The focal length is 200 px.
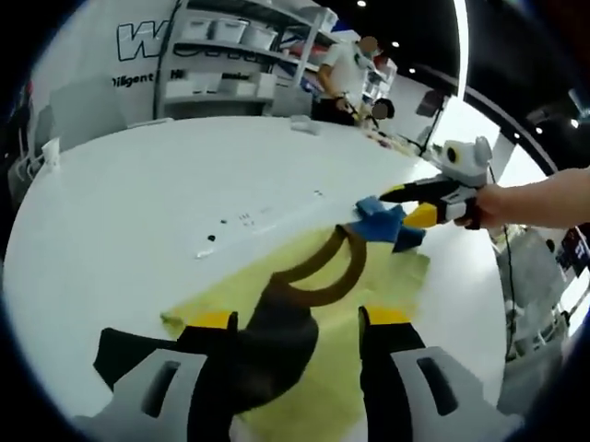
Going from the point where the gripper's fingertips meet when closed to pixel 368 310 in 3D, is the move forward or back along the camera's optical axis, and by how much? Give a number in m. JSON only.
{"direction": "back", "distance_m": 0.021}

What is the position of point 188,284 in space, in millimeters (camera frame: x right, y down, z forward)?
(-111, 64, 167)

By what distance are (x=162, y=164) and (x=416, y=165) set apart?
1298mm

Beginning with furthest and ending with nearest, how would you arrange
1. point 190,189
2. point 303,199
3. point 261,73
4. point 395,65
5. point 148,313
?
point 395,65 > point 261,73 > point 303,199 > point 190,189 > point 148,313

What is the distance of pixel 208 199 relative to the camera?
0.274 meters

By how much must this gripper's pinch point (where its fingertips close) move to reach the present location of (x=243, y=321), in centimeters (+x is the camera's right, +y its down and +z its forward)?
(-4.7, 4.0, 3.0)

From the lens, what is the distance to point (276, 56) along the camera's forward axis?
148.0 centimetres

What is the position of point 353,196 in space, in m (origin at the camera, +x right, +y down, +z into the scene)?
(0.119, -0.053, 0.414)

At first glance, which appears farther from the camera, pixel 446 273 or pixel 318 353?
pixel 446 273

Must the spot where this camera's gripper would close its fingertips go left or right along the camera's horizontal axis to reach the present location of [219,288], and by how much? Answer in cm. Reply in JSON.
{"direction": "left", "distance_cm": 7.5}

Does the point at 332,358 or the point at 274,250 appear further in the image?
the point at 274,250

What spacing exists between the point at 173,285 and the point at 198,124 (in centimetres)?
58.0

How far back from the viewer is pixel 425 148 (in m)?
1.682

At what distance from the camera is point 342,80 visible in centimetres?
112.3

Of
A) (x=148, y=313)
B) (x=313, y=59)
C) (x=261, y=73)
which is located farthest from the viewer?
(x=313, y=59)

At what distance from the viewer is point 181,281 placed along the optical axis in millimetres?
167

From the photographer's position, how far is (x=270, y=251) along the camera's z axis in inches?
9.19

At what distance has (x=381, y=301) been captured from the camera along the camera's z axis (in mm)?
214

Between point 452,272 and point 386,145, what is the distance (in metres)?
1.069

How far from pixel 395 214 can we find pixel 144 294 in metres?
0.352

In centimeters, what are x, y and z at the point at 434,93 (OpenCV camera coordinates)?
(138.8, -130.5, 131.6)

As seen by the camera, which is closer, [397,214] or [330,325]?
[330,325]

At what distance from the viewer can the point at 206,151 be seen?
395 millimetres

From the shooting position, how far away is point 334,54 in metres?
1.031

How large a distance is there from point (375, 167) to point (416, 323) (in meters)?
0.583

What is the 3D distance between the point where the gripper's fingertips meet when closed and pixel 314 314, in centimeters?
7.1

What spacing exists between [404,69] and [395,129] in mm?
1895
